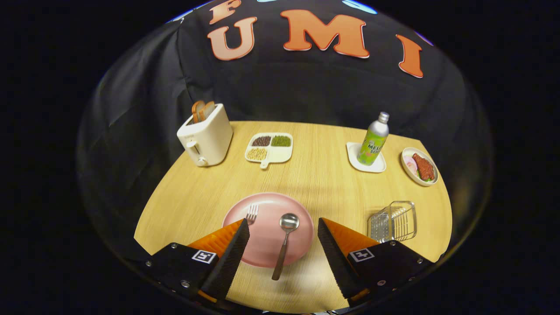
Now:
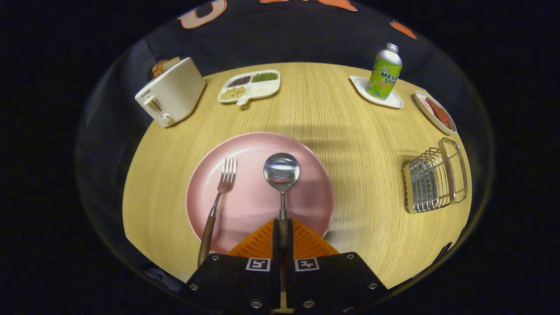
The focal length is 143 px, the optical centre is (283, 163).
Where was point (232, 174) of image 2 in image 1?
[254, 215]
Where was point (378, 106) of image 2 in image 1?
[362, 172]
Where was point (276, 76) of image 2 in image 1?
[290, 141]
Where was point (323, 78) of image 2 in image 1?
[325, 145]
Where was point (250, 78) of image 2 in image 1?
[270, 139]
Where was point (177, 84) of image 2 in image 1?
[215, 134]
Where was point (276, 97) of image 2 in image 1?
[288, 163]
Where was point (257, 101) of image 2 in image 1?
[274, 164]
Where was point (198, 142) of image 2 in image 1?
[229, 188]
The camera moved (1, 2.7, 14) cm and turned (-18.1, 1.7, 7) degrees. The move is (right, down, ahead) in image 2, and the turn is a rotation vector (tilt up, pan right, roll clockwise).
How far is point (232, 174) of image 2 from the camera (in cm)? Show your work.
Same point in image 1: (254, 215)
Lens distortion: too large to triangulate
Depth by eye: about 21.0 cm
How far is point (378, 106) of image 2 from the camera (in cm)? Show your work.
Same point in image 1: (362, 172)
Lens distortion: too large to triangulate
Depth by eye: about 26.2 cm
